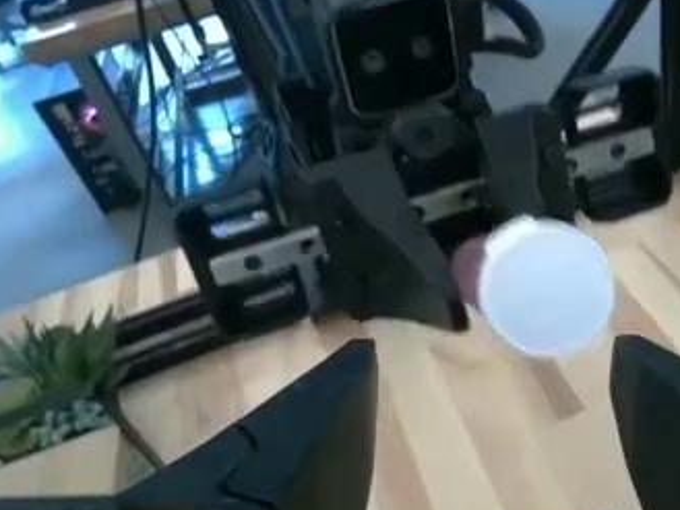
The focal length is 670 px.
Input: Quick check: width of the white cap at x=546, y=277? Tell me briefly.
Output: It measures about 2.6 centimeters.
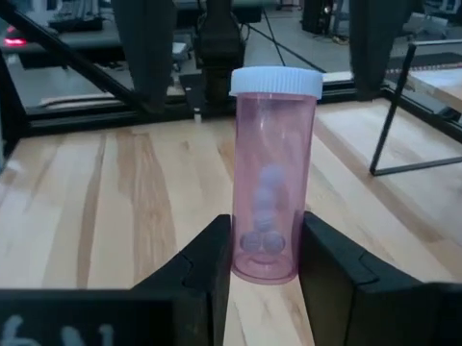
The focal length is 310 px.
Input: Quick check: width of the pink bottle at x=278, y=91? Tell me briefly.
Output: It measures about 2.1 centimeters.
